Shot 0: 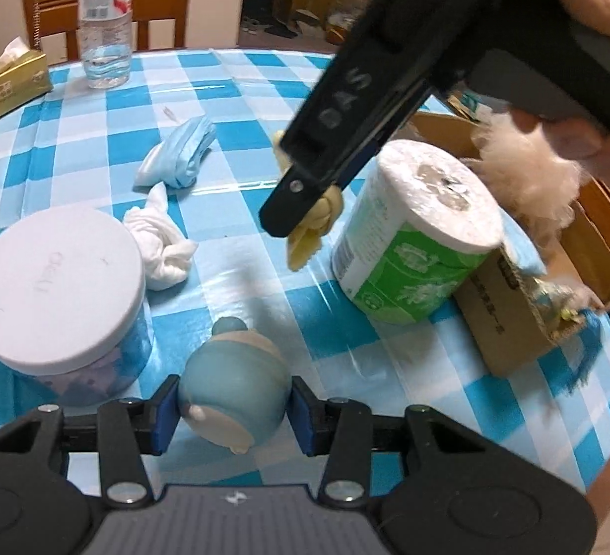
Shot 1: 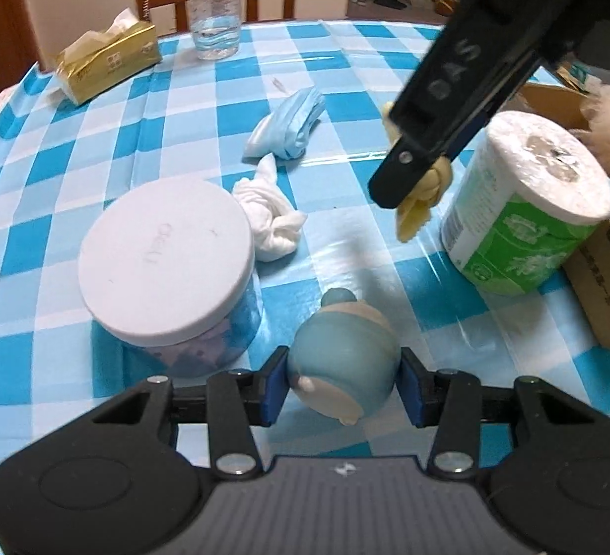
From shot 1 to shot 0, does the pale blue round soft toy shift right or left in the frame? left
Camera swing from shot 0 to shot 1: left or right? left
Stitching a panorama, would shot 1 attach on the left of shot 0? yes
